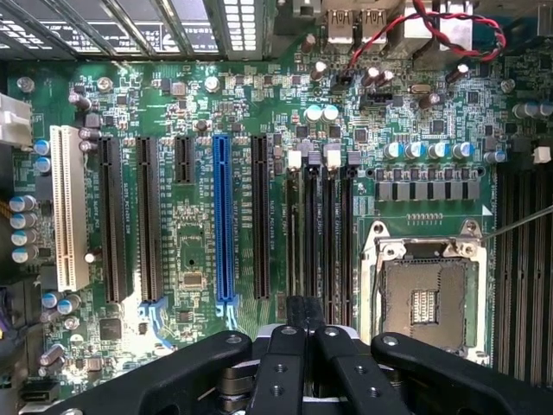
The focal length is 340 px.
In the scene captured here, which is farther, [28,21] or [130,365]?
[130,365]

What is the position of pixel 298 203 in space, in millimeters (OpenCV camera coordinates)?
(13, -5, 194)

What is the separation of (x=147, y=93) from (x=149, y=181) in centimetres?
4.9

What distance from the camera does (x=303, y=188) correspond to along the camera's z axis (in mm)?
192

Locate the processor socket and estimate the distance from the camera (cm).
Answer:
(424,298), 20.1 cm

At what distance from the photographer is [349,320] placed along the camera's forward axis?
0.198 metres

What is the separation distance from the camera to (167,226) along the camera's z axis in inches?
7.63

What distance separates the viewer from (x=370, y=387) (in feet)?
0.261

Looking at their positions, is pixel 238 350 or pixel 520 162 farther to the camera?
pixel 520 162

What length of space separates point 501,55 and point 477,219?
0.097 metres

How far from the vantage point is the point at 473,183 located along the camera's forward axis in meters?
0.195

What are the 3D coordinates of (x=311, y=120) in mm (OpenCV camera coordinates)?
(20, -51, 190)

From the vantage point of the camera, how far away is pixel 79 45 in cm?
18.6

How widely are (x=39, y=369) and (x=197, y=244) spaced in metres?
0.111

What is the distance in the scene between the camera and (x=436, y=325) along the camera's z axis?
0.202 metres

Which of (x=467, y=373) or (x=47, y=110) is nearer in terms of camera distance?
(x=467, y=373)

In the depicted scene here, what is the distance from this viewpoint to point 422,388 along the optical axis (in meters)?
0.094

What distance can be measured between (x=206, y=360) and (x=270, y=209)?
112mm
